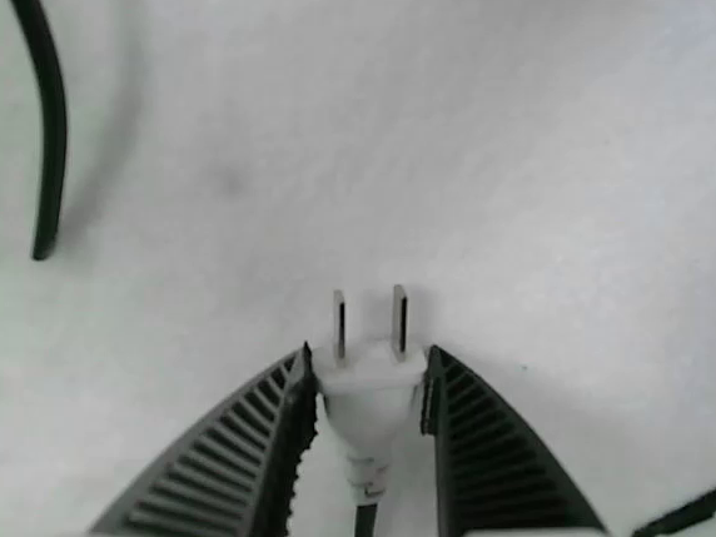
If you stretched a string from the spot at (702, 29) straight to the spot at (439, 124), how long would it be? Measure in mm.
Around 49 mm
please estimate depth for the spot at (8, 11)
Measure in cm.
Around 10.8 cm
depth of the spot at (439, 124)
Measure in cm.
Around 11.0 cm
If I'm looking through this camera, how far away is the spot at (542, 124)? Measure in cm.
Around 10.8 cm
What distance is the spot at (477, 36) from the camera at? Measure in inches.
Around 4.1 in
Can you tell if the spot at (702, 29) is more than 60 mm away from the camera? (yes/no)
Yes
